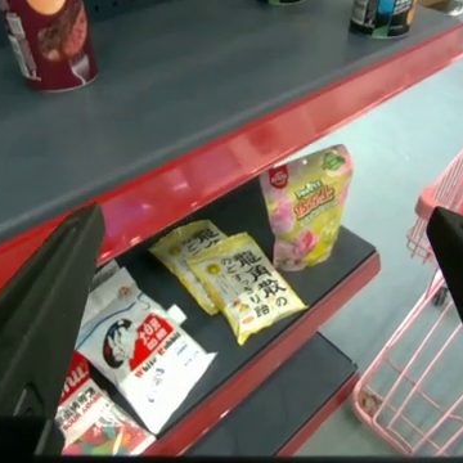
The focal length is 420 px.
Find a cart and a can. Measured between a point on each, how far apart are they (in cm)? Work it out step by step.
Cart: pixel (453, 418), depth ≈ 103.0 cm
Can: pixel (48, 25), depth ≈ 33.5 cm
Difference in the image plane ≈ 91.8 cm
Depth difference = 103.0 - 33.5 = 69.5 cm
Distance = √(difference in the image plane² + depth difference²) = √(91.8² + 69.5²) = 115.1 cm
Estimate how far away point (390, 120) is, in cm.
214.2
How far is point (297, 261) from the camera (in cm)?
74.1
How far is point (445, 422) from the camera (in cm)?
102.4
